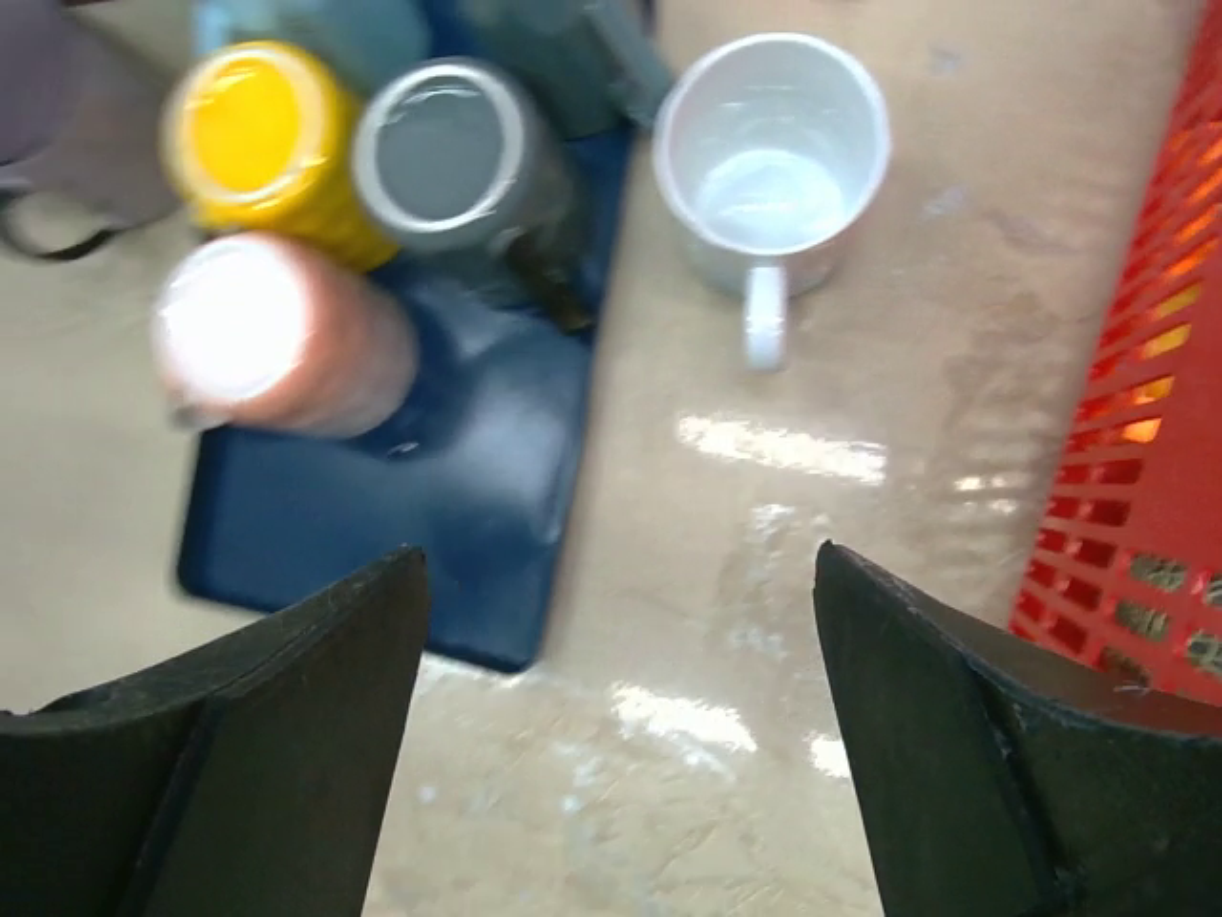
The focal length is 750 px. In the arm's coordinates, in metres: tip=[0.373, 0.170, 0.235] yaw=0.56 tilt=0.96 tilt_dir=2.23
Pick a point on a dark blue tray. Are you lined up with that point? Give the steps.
Dark blue tray: pixel (468, 478)
Where the gripper would land if lowered vertically: (690, 542)
Offset right in the image ≈ -0.114 m
Offset up in the image ≈ 0.033 m
Image right, in the arm's axes = (cos(yaw), sin(yaw)) = (cos(0.56), sin(0.56)) = (0.847, 0.531)
Image up, in the arm's axes = (-sin(yaw), cos(yaw)) = (-0.531, 0.847)
Move = offset right × image right + offset up × image up = -0.114 × (0.847, 0.531) + 0.033 × (-0.531, 0.847) = (-0.114, -0.033) m
Goal = tip + move = (0.373, 0.170) + (-0.114, -0.033) = (0.259, 0.137) m
Distance to move = √((-0.114)² + (-0.033)²) = 0.119 m
Lined up (within 0.02 m)? 0.119 ≥ 0.02, so no
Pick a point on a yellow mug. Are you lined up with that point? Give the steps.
Yellow mug: pixel (260, 123)
Where the gripper would land if lowered vertically: (690, 542)
Offset right in the image ≈ -0.179 m
Offset up in the image ≈ 0.184 m
Image right, in the arm's axes = (cos(yaw), sin(yaw)) = (cos(0.56), sin(0.56)) = (0.847, 0.531)
Image up, in the arm's axes = (-sin(yaw), cos(yaw)) = (-0.531, 0.847)
Move = offset right × image right + offset up × image up = -0.179 × (0.847, 0.531) + 0.184 × (-0.531, 0.847) = (-0.249, 0.061) m
Goal = tip + move = (0.373, 0.170) + (-0.249, 0.061) = (0.124, 0.231) m
Distance to move = √((-0.249)² + 0.061²) = 0.256 m
Lined up (within 0.02 m)? 0.256 ≥ 0.02, so no
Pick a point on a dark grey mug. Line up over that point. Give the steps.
Dark grey mug: pixel (464, 172)
Where the gripper would land if lowered vertically: (690, 542)
Offset right in the image ≈ -0.084 m
Offset up in the image ≈ 0.152 m
Image right, in the arm's axes = (cos(yaw), sin(yaw)) = (cos(0.56), sin(0.56)) = (0.847, 0.531)
Image up, in the arm's axes = (-sin(yaw), cos(yaw)) = (-0.531, 0.847)
Move = offset right × image right + offset up × image up = -0.084 × (0.847, 0.531) + 0.152 × (-0.531, 0.847) = (-0.152, 0.084) m
Goal = tip + move = (0.373, 0.170) + (-0.152, 0.084) = (0.221, 0.254) m
Distance to move = √((-0.152)² + 0.084²) = 0.174 m
Lined up to begin with (within 0.02 m)? 0.174 ≥ 0.02, so no
